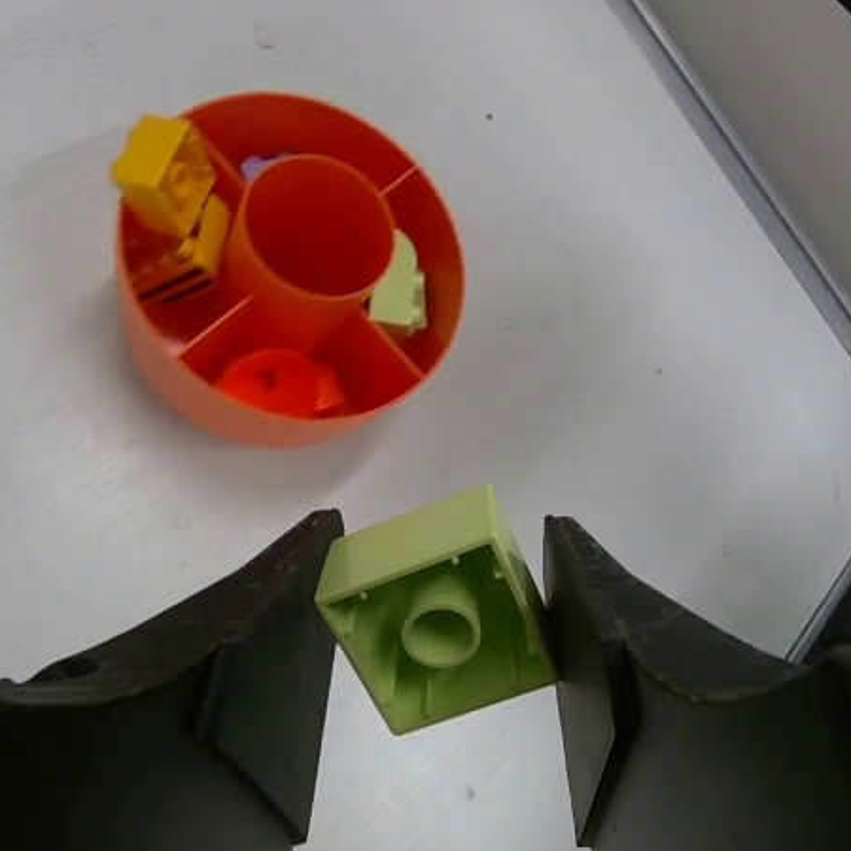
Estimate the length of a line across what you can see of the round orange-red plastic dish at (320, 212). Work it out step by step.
True span ≈ 15.7 cm
Edges: (188, 419), (382, 135)
Apparent span = √((382 - 188)² + (419 - 135)²) = 344 px
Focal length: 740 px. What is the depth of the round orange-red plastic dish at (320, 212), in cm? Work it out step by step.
Distance from the camera = focal length × true span / apparent span = 740 × 15.7 / 344 = 33.8 cm
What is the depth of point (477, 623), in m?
0.125
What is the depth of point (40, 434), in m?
0.341
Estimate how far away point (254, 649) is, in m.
0.087
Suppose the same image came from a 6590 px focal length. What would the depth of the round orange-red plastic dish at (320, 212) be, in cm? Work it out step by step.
Distance from the camera = focal length × true span / apparent span = 6590 × 15.7 / 344 = 300.8 cm
